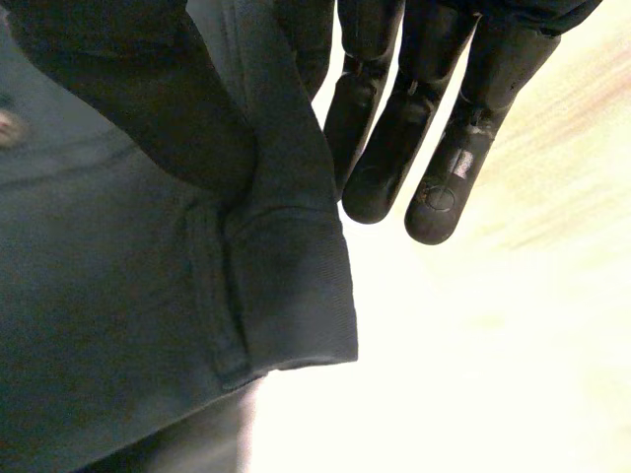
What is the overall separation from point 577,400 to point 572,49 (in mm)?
472

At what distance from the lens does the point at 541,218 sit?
54.0 cm

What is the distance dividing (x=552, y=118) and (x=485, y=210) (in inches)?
6.01

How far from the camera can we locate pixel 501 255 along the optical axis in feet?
1.878

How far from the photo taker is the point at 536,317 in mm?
541

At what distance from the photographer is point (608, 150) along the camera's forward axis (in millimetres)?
495

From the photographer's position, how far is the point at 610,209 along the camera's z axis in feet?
1.614

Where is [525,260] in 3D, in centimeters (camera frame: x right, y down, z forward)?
(30.5, 3.9, 55.2)

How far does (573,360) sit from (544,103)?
1.159ft

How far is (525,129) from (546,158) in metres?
0.052

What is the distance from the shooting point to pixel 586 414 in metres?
0.505

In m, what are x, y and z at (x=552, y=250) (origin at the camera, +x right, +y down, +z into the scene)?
(0.331, 0.024, 0.531)

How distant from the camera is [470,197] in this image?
60.1cm

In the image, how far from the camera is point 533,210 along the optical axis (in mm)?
547

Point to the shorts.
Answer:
(129, 297)
